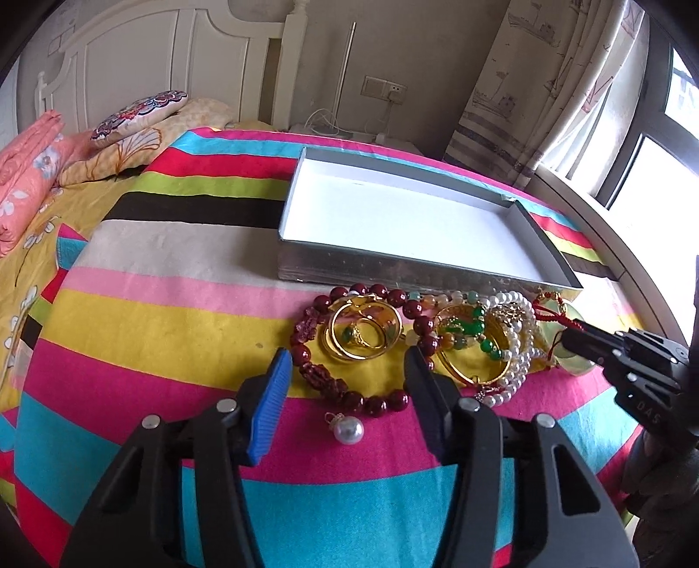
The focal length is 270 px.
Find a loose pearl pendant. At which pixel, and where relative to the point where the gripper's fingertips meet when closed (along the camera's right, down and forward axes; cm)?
(348, 431), offset (0.0, 2.8, -2.4)

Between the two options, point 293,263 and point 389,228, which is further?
point 389,228

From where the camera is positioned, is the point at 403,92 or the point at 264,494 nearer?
the point at 264,494

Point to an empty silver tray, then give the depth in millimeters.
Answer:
[393, 262], 164 millimeters

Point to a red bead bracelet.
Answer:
(302, 352)

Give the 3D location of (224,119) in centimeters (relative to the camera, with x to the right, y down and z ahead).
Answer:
(-44.1, -59.8, 74.5)

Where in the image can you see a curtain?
[538,88]

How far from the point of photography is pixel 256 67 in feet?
2.317

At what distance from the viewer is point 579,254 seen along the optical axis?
1.140 feet

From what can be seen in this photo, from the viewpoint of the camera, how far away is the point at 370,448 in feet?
0.369

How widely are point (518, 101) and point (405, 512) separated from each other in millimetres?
1009

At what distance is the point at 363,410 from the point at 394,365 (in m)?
0.034

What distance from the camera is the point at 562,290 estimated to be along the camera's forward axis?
0.195 meters

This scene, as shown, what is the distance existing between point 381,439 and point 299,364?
0.183ft

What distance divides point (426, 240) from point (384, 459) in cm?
18.3

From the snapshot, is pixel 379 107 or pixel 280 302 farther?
pixel 379 107

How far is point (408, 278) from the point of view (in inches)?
6.94

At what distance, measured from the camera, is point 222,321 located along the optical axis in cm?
14.2

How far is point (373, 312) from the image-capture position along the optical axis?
0.513ft

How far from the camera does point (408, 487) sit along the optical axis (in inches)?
3.97

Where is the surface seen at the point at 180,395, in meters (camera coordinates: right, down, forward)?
(-0.084, 0.054, 0.108)
